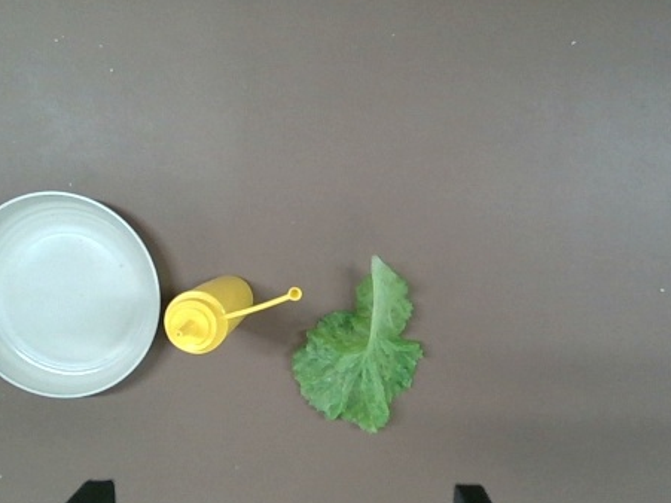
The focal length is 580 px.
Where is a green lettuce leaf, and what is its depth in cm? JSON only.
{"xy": [356, 363], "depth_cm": 54.5}
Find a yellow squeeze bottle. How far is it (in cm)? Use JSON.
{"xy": [203, 314], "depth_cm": 41.5}
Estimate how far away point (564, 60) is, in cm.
52.9
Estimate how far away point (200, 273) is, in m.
0.564
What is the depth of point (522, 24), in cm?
52.6
